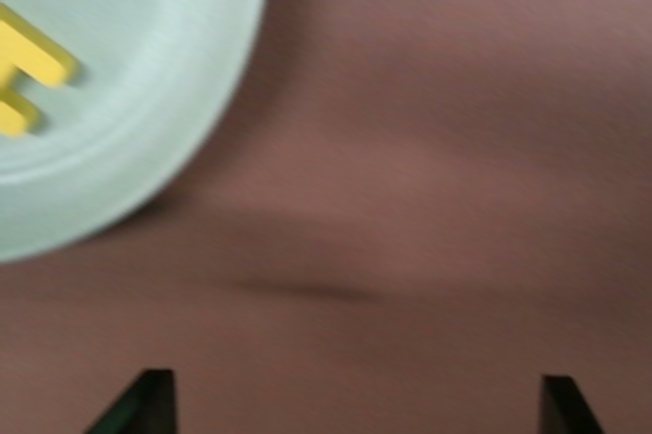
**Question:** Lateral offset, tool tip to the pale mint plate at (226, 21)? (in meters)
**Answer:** 0.036 m to the left, more or less.

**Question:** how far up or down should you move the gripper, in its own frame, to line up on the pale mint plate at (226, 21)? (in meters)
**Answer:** Should be 0.102 m up.

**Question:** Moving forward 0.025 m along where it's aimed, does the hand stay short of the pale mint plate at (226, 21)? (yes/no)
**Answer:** no

